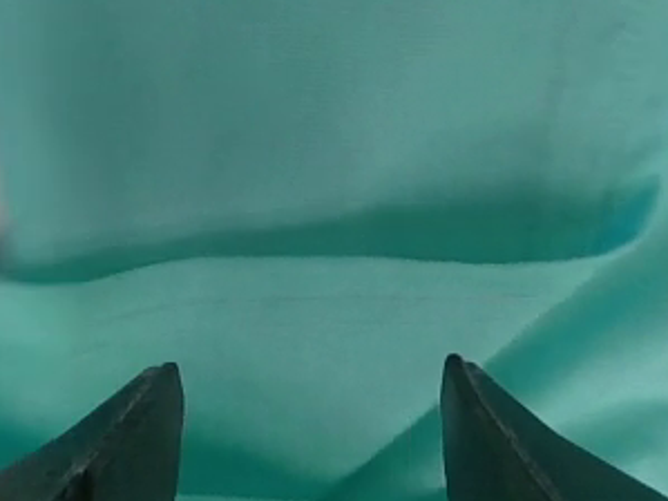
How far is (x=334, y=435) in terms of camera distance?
0.697ft

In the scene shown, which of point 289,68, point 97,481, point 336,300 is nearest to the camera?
point 97,481

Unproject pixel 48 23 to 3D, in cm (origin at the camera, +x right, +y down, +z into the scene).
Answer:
(-5.2, -4.1, 15.9)

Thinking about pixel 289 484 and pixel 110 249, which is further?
pixel 289 484

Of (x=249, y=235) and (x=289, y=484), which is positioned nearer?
(x=249, y=235)

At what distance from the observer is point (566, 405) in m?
0.225

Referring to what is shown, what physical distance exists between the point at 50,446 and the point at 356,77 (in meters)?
0.099

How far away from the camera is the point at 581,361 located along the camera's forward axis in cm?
22.0

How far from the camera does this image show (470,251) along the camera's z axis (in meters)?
0.200

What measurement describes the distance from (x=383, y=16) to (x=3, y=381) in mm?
110

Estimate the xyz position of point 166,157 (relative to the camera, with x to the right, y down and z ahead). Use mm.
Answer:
(-33, -18, 175)

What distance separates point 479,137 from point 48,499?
127 millimetres

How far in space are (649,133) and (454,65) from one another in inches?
1.98

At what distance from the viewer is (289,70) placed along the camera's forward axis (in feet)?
0.568

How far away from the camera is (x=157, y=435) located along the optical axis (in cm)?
12.6

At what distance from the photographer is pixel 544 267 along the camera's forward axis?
20.6cm

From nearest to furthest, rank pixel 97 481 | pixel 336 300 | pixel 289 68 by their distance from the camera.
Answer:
pixel 97 481 < pixel 289 68 < pixel 336 300

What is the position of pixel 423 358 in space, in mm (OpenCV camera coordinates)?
(21, 26, 209)

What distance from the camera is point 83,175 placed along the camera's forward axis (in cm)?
17.2

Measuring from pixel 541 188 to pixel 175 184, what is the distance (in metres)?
0.081

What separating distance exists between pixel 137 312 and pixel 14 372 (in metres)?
0.030

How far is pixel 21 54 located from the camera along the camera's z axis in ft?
0.527
